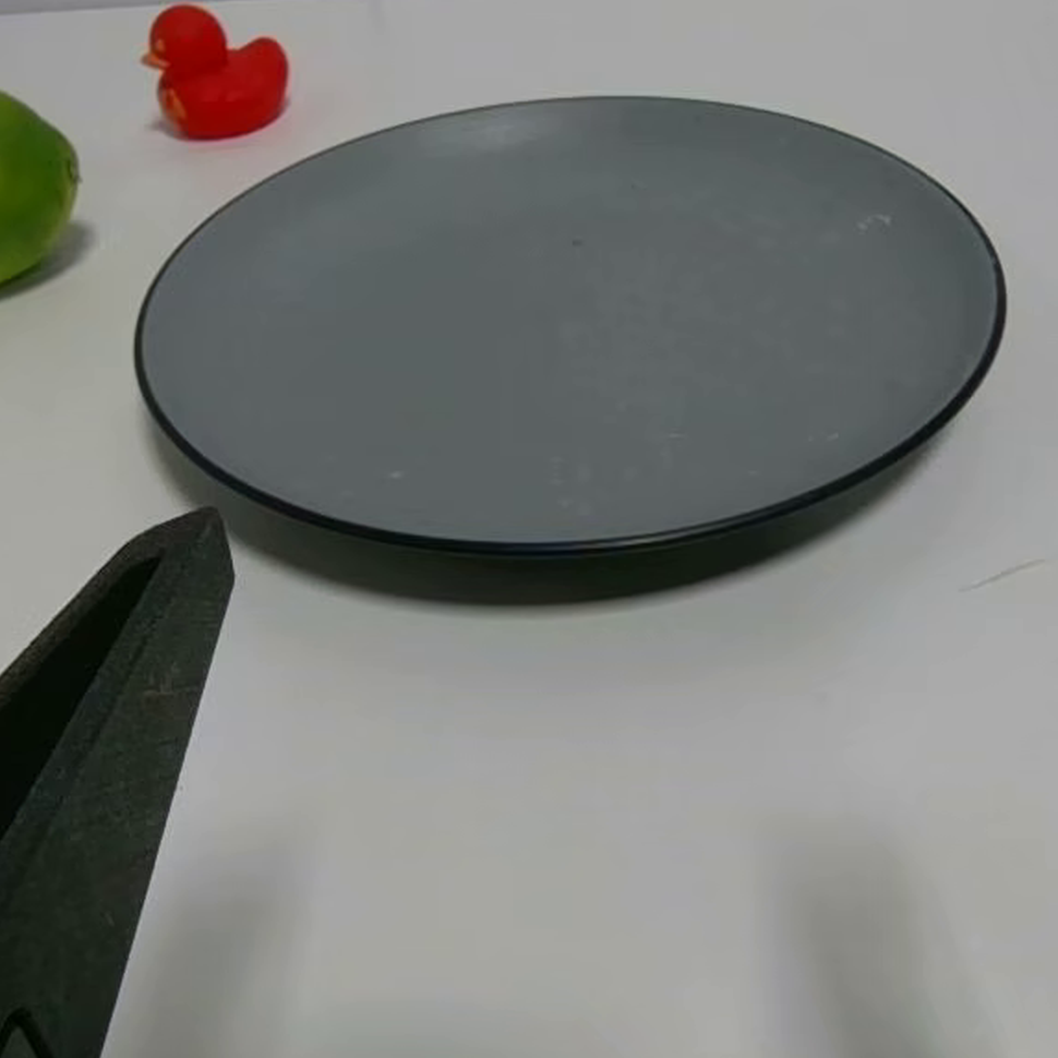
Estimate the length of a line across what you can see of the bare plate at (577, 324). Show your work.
Actual span ≈ 21.5 cm
Edge pixels: (139, 325), (999, 325)
Span in the image = 999 − 139 = 860 px
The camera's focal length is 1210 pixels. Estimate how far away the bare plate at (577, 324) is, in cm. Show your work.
Distance from the camera = focal length × actual span ÷ span in the image = 1210 × 21.5 ÷ 860 = 30.2 cm
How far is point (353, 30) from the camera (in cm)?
54.4
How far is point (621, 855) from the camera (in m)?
0.208
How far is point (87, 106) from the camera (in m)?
0.494
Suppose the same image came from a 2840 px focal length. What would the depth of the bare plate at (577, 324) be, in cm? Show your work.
Distance from the camera = focal length × actual span ÷ span in the image = 2840 × 21.5 ÷ 860 = 71.0 cm
